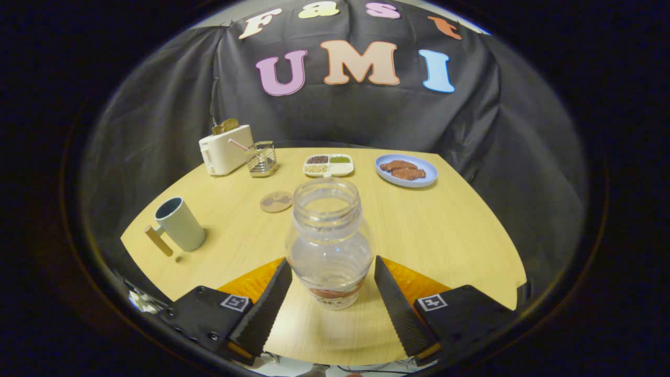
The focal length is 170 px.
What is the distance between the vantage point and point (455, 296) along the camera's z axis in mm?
61

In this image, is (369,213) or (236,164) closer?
(369,213)

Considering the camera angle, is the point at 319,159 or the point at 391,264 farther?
the point at 319,159

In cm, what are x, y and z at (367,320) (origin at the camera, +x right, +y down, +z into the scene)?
(3.6, 18.2, 15.9)

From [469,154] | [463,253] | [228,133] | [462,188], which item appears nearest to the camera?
[463,253]

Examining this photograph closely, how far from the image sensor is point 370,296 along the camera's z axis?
191mm

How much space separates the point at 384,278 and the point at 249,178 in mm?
520

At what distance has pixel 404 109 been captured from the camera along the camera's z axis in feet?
2.11

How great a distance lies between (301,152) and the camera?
664 millimetres

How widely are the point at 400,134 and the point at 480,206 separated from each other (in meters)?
0.53

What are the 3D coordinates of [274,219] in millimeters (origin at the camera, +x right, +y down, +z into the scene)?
(-132, 56, 332)

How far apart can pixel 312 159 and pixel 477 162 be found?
32.08 inches

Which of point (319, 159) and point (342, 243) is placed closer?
point (342, 243)

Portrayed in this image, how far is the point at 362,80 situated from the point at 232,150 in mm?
643

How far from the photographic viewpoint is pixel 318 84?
64.9cm

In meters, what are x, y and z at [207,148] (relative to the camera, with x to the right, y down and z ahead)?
(-0.459, -0.187, 0.450)

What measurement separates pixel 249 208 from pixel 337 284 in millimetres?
333

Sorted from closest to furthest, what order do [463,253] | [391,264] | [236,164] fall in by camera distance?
[391,264] < [463,253] < [236,164]

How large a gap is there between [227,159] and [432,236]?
674mm

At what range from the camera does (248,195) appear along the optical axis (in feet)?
1.36

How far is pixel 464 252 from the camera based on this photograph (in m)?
0.24

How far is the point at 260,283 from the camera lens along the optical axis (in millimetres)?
94

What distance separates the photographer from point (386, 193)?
40.5 centimetres
